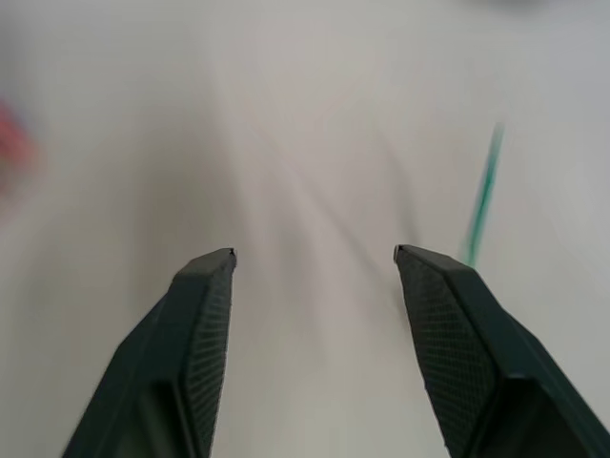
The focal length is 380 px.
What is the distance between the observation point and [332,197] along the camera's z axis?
187 millimetres

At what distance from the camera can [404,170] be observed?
0.627ft

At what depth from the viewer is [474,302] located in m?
0.067

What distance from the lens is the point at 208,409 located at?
0.070m

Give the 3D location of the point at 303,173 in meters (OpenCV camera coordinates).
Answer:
(0.002, -0.028, 0.194)

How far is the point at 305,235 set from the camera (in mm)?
177

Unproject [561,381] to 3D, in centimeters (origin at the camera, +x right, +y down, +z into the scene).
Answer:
(4.2, 2.4, 5.8)

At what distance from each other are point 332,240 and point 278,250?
0.082 ft

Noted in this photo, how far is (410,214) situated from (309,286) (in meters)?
0.060

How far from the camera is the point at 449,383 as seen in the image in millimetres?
70

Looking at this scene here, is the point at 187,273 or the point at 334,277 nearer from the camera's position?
the point at 187,273

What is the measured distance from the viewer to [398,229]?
174 millimetres

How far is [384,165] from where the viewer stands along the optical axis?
0.194 metres

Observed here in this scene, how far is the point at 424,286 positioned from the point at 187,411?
0.174 feet

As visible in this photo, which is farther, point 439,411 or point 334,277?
point 334,277

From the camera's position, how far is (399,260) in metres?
0.100

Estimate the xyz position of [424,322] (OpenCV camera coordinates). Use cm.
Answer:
(2.7, 2.1, 8.2)

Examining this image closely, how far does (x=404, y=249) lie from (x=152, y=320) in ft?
0.207

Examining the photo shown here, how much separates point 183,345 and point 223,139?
15.7cm
